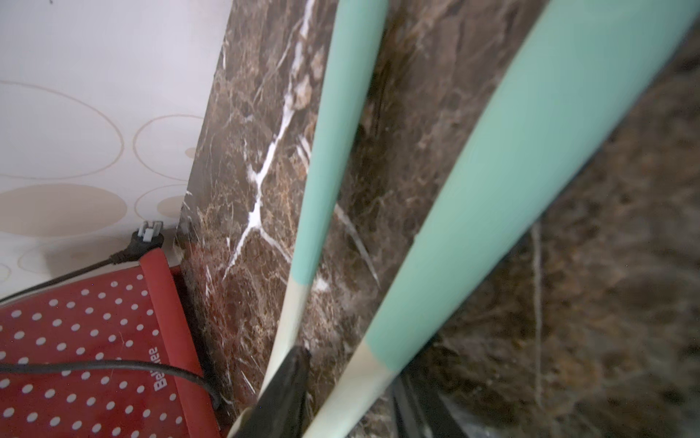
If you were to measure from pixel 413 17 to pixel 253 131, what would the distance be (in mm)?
105

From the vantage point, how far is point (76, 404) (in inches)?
9.42

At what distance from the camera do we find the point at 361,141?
92 millimetres

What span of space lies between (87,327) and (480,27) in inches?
15.91

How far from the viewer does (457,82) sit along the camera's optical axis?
0.066 m

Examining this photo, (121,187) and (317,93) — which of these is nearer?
(317,93)

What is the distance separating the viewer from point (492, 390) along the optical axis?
7.4cm

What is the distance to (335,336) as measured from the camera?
0.123 metres

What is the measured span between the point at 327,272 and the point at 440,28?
0.317 feet

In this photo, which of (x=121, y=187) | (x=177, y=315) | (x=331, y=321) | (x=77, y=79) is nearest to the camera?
(x=331, y=321)

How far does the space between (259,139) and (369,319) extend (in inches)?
4.28

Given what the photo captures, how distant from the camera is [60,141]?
8.17 inches

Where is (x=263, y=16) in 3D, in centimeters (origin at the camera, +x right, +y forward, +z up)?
(-4.2, 12.0, 9.2)

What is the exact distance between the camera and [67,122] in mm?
197

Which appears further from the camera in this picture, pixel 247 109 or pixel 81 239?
pixel 81 239

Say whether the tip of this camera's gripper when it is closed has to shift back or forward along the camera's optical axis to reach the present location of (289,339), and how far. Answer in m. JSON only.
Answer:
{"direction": "forward", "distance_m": 0.019}

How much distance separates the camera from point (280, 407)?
0.063 m

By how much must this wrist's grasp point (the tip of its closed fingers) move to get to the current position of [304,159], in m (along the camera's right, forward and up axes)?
(-0.022, 0.021, 0.076)

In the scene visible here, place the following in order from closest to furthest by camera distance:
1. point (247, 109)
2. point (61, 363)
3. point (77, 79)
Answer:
point (247, 109)
point (77, 79)
point (61, 363)

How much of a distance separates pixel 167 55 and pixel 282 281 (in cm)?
18.5

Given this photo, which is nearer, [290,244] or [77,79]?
[290,244]

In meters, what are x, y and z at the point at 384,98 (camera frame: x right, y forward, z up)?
(0.012, 0.082, 0.037)

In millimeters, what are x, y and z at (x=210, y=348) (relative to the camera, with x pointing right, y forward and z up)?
(-173, 306, -153)

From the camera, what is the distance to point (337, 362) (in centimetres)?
12.6

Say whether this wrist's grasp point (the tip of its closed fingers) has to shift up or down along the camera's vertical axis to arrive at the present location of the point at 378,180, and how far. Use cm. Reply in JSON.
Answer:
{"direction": "up", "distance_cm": 6.3}

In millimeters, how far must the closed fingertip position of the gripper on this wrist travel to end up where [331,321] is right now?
30

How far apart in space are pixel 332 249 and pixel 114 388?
319 millimetres
